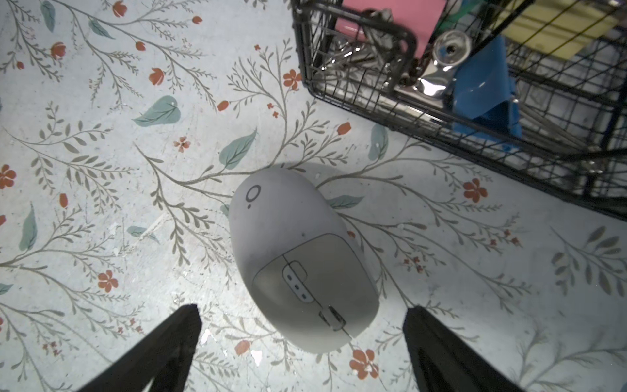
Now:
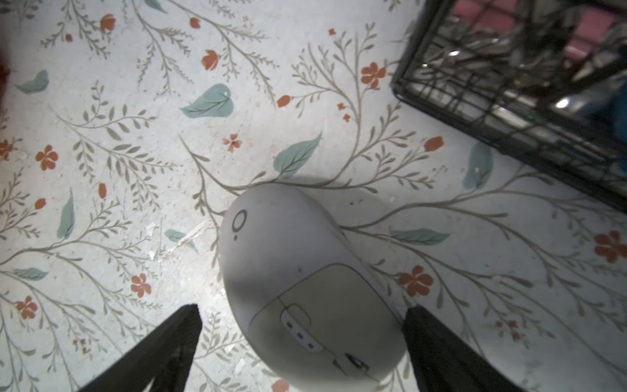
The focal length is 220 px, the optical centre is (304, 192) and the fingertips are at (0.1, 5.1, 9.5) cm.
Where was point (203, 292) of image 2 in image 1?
[167, 277]
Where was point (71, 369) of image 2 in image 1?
[43, 373]
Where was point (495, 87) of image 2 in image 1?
[380, 82]
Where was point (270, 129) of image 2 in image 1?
[214, 130]
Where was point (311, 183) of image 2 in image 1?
[252, 170]
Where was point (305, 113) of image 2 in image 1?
[241, 114]
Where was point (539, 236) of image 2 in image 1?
[426, 189]
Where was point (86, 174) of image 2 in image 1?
[46, 187]
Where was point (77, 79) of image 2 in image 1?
[31, 102]
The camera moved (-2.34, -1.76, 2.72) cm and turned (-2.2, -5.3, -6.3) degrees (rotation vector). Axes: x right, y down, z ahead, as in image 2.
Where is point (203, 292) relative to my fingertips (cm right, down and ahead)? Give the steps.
In image 1: (167, 277)
Lens distortion: small
Corrected for the turn = (167, 277) rotated by (2.2, 5.3, 6.3) degrees = (188, 250)
Parallax in y = 250 - 292 = -42 px
Pixels from centre = 250 - 192 = 58 px
Depth = (focal length * move down - pixels from centre * move ahead) / parallax = (220 * (-1.76) - 58 * 2.72) / (-42) = (-387.2 - 157.76) / (-42) = -544.96 / (-42) = 13.0 cm
Right of the camera: about -5.9 cm
Down from the camera: about 5.5 cm
From the fingertips = (right, down, depth) - fingertips = (-5.9, 5.5, 13.0) - (0.1, 5.1, 9.5) = (-6.0, 0.4, 3.5) cm
Between the fingers? no
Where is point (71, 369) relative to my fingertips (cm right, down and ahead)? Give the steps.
In image 1: (43, 373)
Lens distortion: small
Corrected for the turn = (43, 373) rotated by (2.2, 5.3, 6.3) degrees = (78, 318)
Parallax in y = 318 - 369 = -51 px
Pixels from centre = 318 - 192 = 126 px
Depth = (focal length * move down - pixels from centre * move ahead) / parallax = (220 * (-1.76) - 126 * 2.72) / (-51) = (-387.2 - 342.72) / (-51) = -729.92 / (-51) = 14.3 cm
Right of the camera: about -15.2 cm
Down from the camera: about 10.8 cm
From the fingertips = (right, down, depth) - fingertips = (-15.2, 10.8, 14.3) - (0.1, 5.1, 9.5) = (-15.3, 5.7, 4.8) cm
Between the fingers? no
